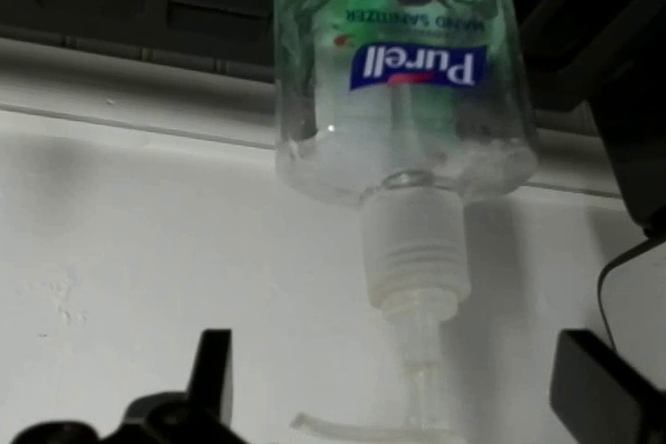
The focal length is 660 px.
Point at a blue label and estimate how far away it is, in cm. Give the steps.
Location: (391, 64)
Edge pixels: (352, 66), (484, 64)
Size in the image = √((484 − 352)² + (66 − 64)²) = 132 px
Physical size ≈ 4.0 cm
Distance = focal length × physical size ÷ size in the image = 660 × 4.0 ÷ 132 = 20.0 cm
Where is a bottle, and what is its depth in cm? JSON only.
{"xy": [407, 133], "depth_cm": 19.4}
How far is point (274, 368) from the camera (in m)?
0.35
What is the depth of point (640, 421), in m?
0.13
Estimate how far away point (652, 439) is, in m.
0.12
